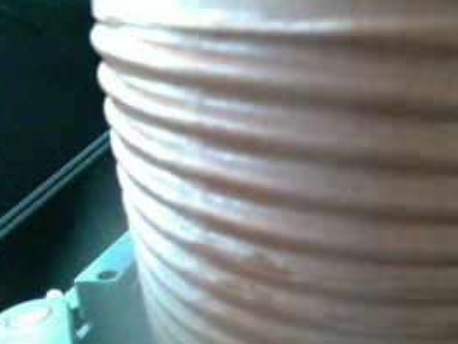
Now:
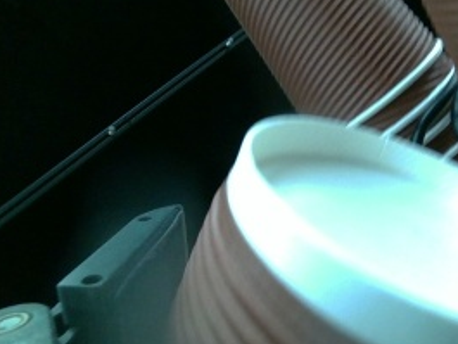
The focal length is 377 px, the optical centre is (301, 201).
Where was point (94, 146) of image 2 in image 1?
[95, 149]
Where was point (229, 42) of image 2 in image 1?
hidden
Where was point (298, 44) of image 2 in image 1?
hidden
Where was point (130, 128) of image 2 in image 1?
hidden
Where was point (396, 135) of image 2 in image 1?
hidden
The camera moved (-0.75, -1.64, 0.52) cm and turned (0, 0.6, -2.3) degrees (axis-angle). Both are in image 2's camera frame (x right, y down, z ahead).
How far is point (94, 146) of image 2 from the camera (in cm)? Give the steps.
In image 1: (95, 149)
Lens distortion: small
Corrected for the turn = (95, 149) rotated by (0, -0.6, 2.3) degrees = (92, 140)
Parallax in y = 140 − 146 = -6 px, too small to triangulate
Estimated depth ≈ 109.5 cm
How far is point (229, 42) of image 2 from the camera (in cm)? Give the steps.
In image 1: hidden, so can't triangulate
Estimated depth ≈ 135.3 cm
